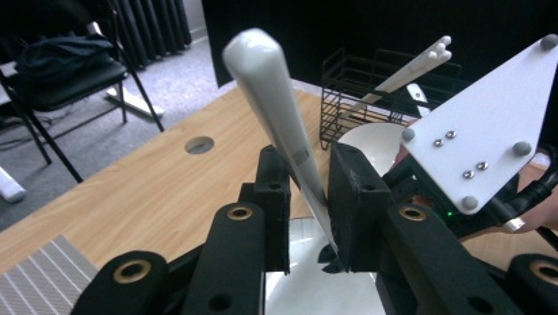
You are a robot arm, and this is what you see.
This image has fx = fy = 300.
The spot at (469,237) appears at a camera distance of 18.7 cm.
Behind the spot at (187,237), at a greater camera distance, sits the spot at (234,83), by 155.5 cm.
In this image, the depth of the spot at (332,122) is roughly 48.9 cm.
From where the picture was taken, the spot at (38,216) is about 39.6 cm away.
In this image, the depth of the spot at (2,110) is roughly 164.6 cm.
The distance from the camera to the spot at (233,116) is 56.5 cm.
